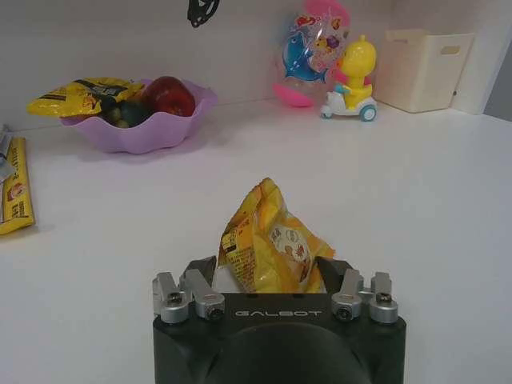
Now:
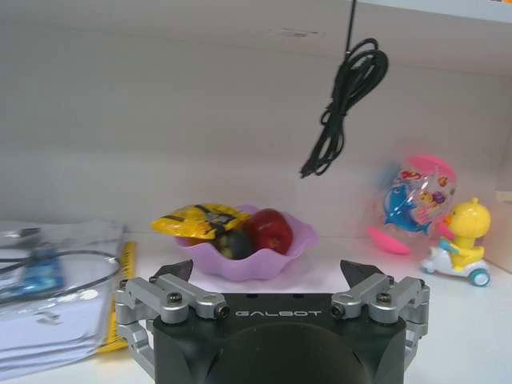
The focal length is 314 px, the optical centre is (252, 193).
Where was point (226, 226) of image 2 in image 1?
[116, 98]
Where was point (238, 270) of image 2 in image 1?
[139, 142]
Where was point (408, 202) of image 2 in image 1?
[306, 52]
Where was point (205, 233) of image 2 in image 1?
[92, 107]
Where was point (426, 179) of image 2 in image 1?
[321, 25]
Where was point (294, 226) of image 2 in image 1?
[194, 92]
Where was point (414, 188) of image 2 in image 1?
[311, 36]
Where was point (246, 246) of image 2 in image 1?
[142, 116]
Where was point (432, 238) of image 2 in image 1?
[328, 84]
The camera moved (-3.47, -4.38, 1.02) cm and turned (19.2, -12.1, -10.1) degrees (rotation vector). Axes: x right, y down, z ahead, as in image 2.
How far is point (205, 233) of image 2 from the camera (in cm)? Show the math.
In image 1: (92, 107)
Lens distortion: small
Corrected for the turn = (92, 107) rotated by (-19.2, 12.1, 10.1) degrees = (180, 198)
Shift in y = 198 - 233 = -35 px
Pixels from centre = 198 - 193 = 5 px
Depth = (focal length * move down - pixels from centre * move ahead) / shift = (314 * (-4.38) - 5 * 1.02) / (-35) = (-1375.32 - 5.1) / (-35) = -1380.42 / (-35) = 39.4 cm
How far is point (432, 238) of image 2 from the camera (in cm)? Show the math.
In image 1: (328, 84)
Lens distortion: small
Corrected for the turn = (328, 84) rotated by (-19.2, 12.1, 10.1) degrees = (407, 210)
Shift in y = 210 - 238 = -28 px
Pixels from centre = 210 - 193 = 17 px
Depth = (focal length * move down - pixels from centre * move ahead) / shift = (314 * (-4.38) - 17 * 1.02) / (-28) = (-1375.32 - 17.34) / (-28) = -1392.66 / (-28) = 49.7 cm
